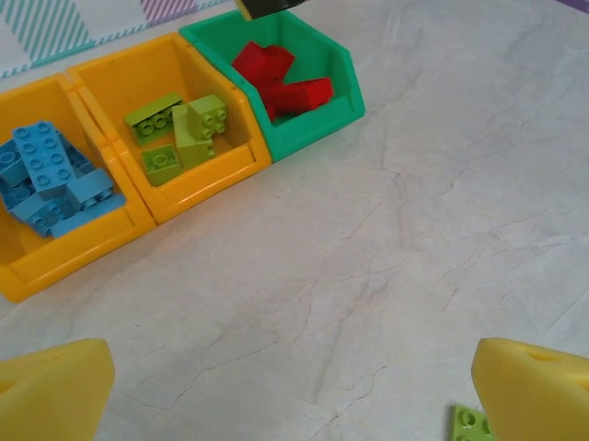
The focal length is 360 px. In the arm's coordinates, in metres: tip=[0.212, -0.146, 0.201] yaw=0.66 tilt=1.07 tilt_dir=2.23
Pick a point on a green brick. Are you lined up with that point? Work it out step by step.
Green brick: at (150, 123)
Spot straight below the gripper: (289, 431)
Offset right in the image ≈ -0.147 m
Offset up in the image ≈ 0.282 m
Image right, in the arm's axes = (cos(yaw), sin(yaw)) = (cos(0.66), sin(0.66)) = (0.790, 0.613)
Image up, in the arm's axes = (-sin(yaw), cos(yaw)) = (-0.613, 0.790)
Move = offset right × image right + offset up × image up = -0.147 × (0.790, 0.613) + 0.282 × (-0.613, 0.790) = (-0.289, 0.133) m
New position = tip + move = (0.212, -0.146) + (-0.289, 0.133) = (-0.077, -0.013) m
Length of the move = √((-0.289)² + 0.133²) = 0.318 m
Lined up (within 0.02 m)? 0.318 ≥ 0.02, so no
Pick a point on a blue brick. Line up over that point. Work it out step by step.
Blue brick: at (40, 146)
Spot straight below the gripper: (289, 431)
Offset right in the image ≈ -0.213 m
Offset up in the image ≈ 0.206 m
Image right, in the arm's axes = (cos(yaw), sin(yaw)) = (cos(0.66), sin(0.66)) = (0.790, 0.613)
Image up, in the arm's axes = (-sin(yaw), cos(yaw)) = (-0.613, 0.790)
Move = offset right × image right + offset up × image up = -0.213 × (0.790, 0.613) + 0.206 × (-0.613, 0.790) = (-0.295, 0.032) m
New position = tip + move = (0.212, -0.146) + (-0.295, 0.032) = (-0.083, -0.114) m
Length of the move = √((-0.295)² + 0.032²) = 0.297 m
Lined up before the move (within 0.02 m)? 0.297 ≥ 0.02, so no
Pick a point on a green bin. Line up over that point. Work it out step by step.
Green bin: at (219, 37)
Spot straight below the gripper: (289, 431)
Offset right in the image ≈ -0.079 m
Offset up in the image ≈ 0.383 m
Image right, in the arm's axes = (cos(yaw), sin(yaw)) = (cos(0.66), sin(0.66)) = (0.790, 0.613)
Image up, in the arm's axes = (-sin(yaw), cos(yaw)) = (-0.613, 0.790)
Move = offset right × image right + offset up × image up = -0.079 × (0.790, 0.613) + 0.383 × (-0.613, 0.790) = (-0.297, 0.254) m
New position = tip + move = (0.212, -0.146) + (-0.297, 0.254) = (-0.085, 0.108) m
Length of the move = √((-0.297)² + 0.254²) = 0.391 m
Lined up before the move (within 0.02 m)? 0.391 ≥ 0.02, so no
